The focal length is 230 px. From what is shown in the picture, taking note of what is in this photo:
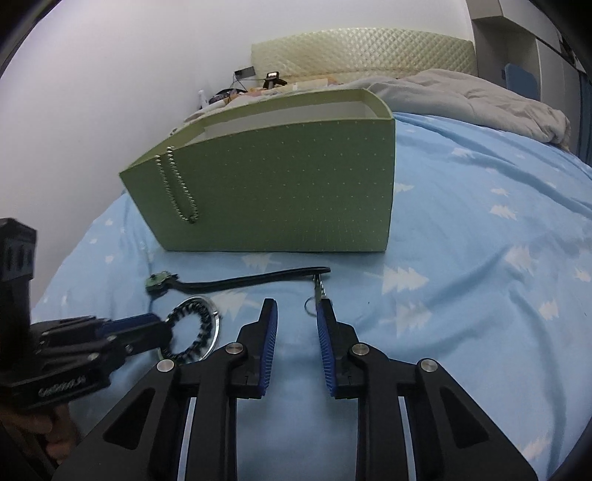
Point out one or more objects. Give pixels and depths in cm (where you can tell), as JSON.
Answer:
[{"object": "small silver clasp", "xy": [316, 296]}, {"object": "grey duvet", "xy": [462, 100], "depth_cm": 42.4}]

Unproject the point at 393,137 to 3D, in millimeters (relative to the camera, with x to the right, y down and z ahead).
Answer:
(57, -62, 110)

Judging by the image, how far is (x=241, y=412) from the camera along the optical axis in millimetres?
99

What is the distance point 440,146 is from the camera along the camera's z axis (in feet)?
0.976

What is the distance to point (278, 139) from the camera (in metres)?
0.129

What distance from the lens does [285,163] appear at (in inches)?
5.48

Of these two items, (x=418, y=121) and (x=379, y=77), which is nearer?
(x=418, y=121)

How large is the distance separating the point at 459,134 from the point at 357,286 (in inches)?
17.42

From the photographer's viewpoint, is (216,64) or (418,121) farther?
(216,64)

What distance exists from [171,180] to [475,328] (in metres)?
0.249

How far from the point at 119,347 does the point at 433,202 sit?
300mm

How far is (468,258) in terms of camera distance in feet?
0.478

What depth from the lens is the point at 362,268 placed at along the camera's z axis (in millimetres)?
169

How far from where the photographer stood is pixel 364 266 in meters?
0.171

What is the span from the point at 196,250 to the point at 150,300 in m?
0.071

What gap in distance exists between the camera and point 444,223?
0.182 metres

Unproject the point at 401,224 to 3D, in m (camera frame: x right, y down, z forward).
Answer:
(0.100, -0.021, 0.195)

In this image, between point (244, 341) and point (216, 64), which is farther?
point (216, 64)
